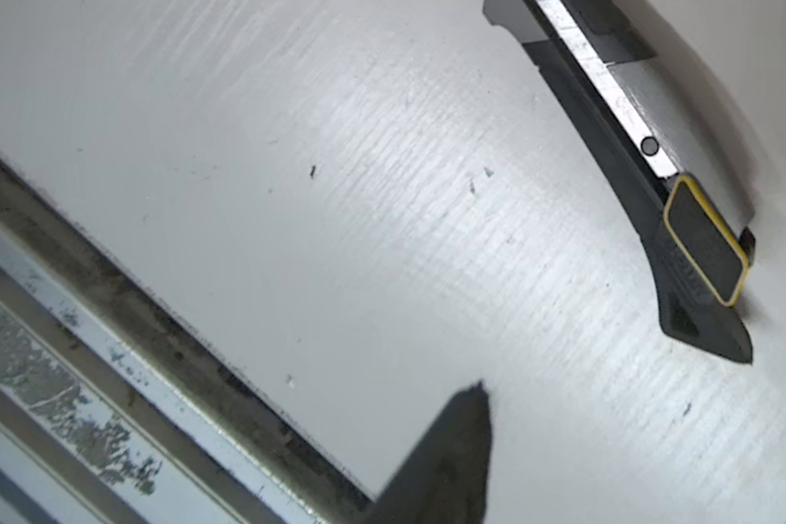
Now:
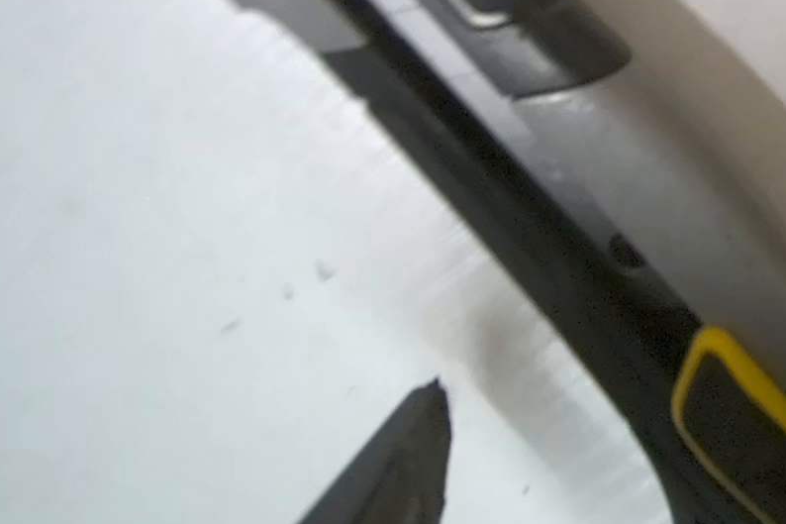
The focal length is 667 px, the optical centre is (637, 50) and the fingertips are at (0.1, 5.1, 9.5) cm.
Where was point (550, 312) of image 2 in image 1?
[607, 173]
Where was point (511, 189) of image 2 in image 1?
[599, 111]
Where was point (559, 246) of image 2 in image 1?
[617, 141]
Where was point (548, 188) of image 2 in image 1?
[616, 112]
